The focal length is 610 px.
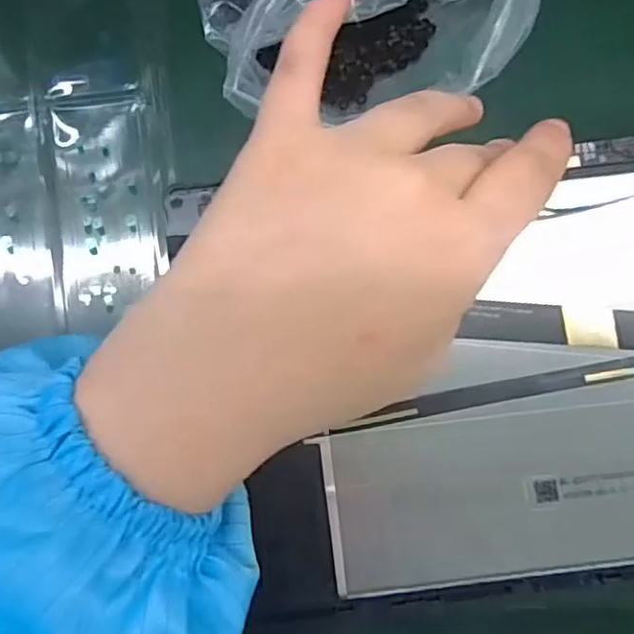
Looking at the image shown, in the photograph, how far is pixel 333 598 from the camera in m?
0.213

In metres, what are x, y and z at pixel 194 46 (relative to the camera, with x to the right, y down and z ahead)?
(-0.049, -0.107, 0.229)

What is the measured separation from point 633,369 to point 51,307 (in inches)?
8.28

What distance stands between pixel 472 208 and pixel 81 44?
16.6cm

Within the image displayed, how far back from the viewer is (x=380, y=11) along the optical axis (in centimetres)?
22.0

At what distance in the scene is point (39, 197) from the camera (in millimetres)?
223

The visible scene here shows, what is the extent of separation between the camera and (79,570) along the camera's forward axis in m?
0.138

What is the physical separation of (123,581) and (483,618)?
16.1 cm

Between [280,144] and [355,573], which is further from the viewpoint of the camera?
[355,573]

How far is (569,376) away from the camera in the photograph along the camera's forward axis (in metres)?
0.229

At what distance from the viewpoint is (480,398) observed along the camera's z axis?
22.4 cm

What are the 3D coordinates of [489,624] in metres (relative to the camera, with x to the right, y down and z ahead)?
(0.062, 0.114, 0.254)

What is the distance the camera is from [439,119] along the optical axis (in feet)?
0.597

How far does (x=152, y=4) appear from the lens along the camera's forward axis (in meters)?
0.227

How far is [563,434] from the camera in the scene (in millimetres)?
237

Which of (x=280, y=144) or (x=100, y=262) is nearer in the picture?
(x=280, y=144)

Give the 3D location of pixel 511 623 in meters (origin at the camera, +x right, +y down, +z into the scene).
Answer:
(0.070, 0.114, 0.256)

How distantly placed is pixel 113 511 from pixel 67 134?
0.155 m

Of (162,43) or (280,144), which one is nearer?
(280,144)

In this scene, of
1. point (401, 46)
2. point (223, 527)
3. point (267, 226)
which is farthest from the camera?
point (401, 46)

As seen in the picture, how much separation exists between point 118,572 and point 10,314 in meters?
0.122

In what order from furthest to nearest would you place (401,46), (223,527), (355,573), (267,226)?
1. (401,46)
2. (355,573)
3. (223,527)
4. (267,226)

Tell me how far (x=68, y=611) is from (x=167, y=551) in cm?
2.5
